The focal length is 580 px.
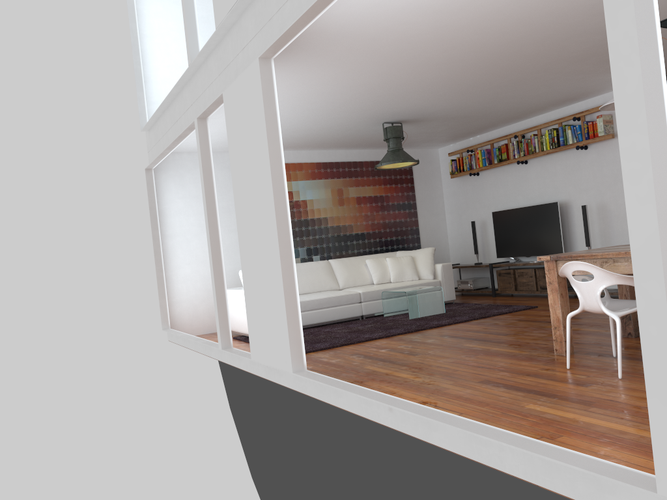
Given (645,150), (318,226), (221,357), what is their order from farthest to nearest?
1. (318,226)
2. (221,357)
3. (645,150)

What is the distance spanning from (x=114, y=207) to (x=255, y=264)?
5483 mm

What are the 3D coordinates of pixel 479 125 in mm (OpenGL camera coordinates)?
(2091, 1783, -8258)

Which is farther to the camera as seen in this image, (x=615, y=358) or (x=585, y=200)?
(x=585, y=200)

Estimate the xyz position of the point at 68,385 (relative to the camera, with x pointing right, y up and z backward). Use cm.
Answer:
(-352, -179, -767)

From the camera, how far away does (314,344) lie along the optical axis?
5821 mm

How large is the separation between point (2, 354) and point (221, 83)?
4823mm

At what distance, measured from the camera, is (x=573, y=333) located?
5.05m

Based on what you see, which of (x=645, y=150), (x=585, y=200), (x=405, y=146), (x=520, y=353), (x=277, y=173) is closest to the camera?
(x=645, y=150)

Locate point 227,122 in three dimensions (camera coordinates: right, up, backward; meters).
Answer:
(-0.83, 0.99, -4.47)

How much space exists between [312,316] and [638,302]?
5.64m

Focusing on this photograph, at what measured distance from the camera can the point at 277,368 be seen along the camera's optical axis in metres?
4.02

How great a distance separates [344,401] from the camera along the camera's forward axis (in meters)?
3.40

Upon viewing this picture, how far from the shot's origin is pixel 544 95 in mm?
6845

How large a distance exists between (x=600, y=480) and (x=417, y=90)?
479 cm

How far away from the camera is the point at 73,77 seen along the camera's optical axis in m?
8.23

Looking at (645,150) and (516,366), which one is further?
(516,366)

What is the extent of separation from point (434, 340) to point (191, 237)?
155 inches

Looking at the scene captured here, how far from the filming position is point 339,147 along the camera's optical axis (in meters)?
8.81

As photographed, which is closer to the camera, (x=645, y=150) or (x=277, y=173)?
(x=645, y=150)

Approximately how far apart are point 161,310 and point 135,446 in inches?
76.3

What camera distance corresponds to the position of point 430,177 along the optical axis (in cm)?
986

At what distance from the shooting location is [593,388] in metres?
3.27
